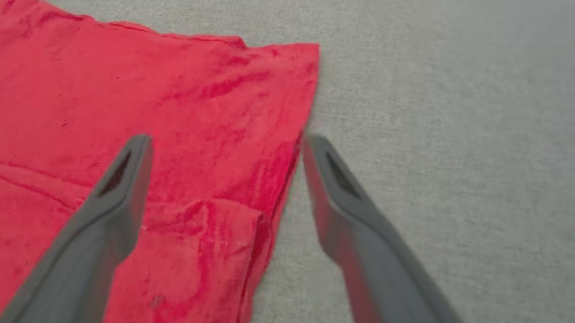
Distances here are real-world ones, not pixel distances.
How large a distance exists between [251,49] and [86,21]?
146mm

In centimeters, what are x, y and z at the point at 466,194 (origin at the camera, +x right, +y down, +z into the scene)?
(9.6, 1.7, 22.9)

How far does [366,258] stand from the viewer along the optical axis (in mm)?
76

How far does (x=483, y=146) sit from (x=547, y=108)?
6.3 centimetres

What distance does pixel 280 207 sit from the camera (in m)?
0.208

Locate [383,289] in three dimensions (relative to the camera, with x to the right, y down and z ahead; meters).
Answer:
(0.016, 0.022, 0.071)

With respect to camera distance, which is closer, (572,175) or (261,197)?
(261,197)

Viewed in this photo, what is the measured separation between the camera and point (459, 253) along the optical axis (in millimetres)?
210

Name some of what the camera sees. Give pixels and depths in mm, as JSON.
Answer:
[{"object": "garment", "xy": [39, 97], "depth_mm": 238}]

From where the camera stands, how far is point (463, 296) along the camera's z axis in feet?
0.656

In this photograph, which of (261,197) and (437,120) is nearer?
(261,197)

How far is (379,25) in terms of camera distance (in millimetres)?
310

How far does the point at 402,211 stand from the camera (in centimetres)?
21.9

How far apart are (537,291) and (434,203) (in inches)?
2.33

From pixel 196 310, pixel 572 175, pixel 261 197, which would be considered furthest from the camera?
pixel 572 175

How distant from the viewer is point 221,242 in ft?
0.611

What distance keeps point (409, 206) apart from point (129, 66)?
0.205 m

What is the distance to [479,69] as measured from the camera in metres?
0.288
